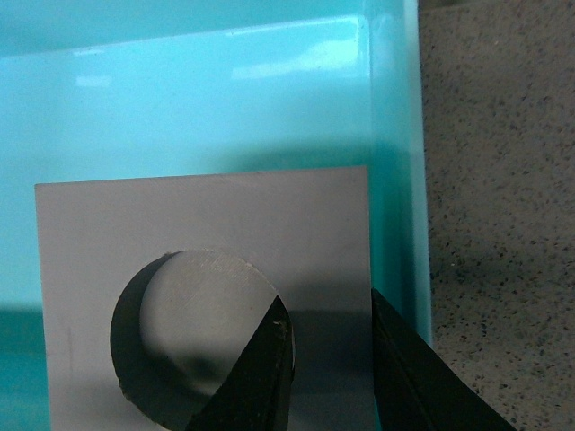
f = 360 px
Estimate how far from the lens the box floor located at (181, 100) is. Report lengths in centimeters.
Approximately 23.7 centimeters.

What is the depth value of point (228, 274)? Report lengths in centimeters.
About 9.9 centimeters from the camera.

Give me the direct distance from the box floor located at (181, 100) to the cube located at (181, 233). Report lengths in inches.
I get 6.9 inches.

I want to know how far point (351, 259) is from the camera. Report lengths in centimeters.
Somewhere near 8.6 centimeters.

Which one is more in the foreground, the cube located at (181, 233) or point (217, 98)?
The cube located at (181, 233) is in front.

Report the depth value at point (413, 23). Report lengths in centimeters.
Point (413, 23) sits about 10.9 centimeters away.

